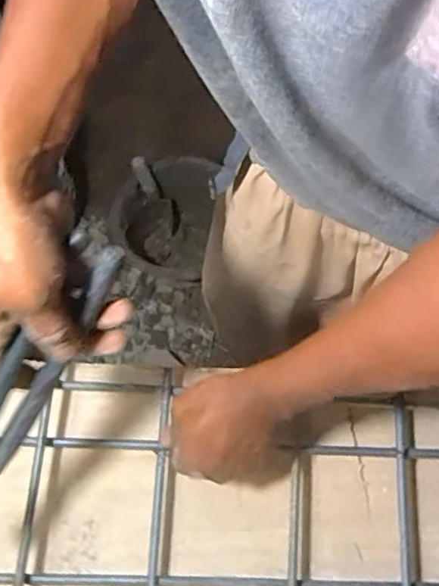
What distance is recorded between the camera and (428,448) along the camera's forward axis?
57.7cm

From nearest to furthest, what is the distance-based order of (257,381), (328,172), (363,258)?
(328,172) < (257,381) < (363,258)

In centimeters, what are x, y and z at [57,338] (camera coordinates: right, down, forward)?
(-10.0, 2.8, 36.1)

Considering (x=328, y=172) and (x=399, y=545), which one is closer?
(x=328, y=172)

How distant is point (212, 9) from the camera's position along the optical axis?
239mm

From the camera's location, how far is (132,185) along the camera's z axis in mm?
1213

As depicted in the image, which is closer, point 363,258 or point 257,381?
point 257,381

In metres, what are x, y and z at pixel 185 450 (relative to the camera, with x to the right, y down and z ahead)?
(-0.027, 0.124, 0.464)

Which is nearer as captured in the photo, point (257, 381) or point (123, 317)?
point (123, 317)

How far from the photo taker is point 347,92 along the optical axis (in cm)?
25.3

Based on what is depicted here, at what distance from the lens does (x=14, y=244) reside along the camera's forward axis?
323 millimetres

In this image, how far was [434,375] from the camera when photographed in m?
0.33

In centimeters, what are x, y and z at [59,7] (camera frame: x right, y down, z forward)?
(-9.1, -16.2, 32.7)

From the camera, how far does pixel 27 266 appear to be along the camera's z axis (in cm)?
32.6

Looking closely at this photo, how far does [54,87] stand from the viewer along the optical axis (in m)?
0.33

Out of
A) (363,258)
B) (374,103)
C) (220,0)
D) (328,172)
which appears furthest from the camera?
(363,258)

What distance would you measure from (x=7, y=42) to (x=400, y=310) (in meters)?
0.27

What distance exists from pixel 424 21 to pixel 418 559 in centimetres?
48.8

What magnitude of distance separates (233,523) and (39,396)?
0.816 ft

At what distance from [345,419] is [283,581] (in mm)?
156

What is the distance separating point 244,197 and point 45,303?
0.856ft

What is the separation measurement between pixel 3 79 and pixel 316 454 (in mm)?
421

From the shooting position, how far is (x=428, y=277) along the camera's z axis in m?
0.33
